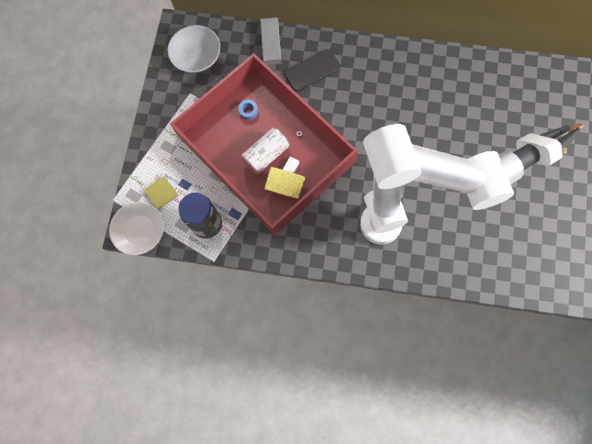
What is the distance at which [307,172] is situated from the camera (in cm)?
152.6

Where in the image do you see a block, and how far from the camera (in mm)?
(271, 41), 1615 mm

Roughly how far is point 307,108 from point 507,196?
0.619 m

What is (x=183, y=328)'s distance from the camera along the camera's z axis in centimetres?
230.6

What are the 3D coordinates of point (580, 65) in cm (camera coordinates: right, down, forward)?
(79.8, -43.9, 157.0)

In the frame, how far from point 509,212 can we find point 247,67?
807 millimetres

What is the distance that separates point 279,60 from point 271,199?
16.06 inches

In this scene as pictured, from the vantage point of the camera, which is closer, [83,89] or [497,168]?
[497,168]

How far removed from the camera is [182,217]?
136.0cm

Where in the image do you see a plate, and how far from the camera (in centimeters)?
[136,228], 150.9 centimeters

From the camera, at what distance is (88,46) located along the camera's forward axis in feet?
8.828

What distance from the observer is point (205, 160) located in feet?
4.890

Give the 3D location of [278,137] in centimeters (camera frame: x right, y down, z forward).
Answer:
(-4.6, -22.2, 148.8)

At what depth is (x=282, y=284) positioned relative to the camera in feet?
7.649

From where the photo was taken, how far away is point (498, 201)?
43.34 inches

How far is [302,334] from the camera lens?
2.272 meters

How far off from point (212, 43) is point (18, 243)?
54.29 inches

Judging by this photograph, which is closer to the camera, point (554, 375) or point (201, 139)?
point (201, 139)

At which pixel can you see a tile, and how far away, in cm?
(161, 193), 152.7 cm
